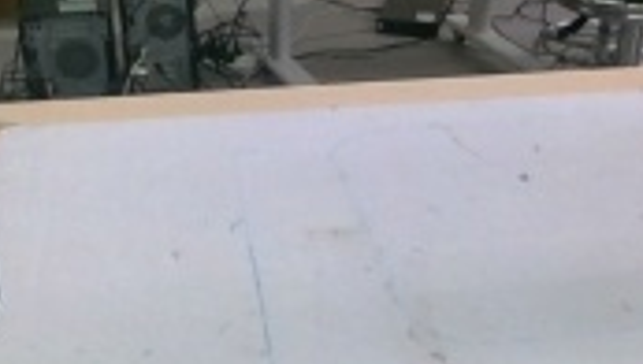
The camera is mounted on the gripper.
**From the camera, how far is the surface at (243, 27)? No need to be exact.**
Its depth is about 218 centimetres.

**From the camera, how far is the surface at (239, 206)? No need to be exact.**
Its depth is about 39 centimetres.

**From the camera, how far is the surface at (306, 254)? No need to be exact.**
Its depth is about 36 centimetres.

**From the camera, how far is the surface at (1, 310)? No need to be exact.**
Its depth is about 32 centimetres.

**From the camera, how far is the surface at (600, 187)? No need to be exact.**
Its depth is about 41 centimetres.

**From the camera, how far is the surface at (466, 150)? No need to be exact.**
Its depth is about 44 centimetres.

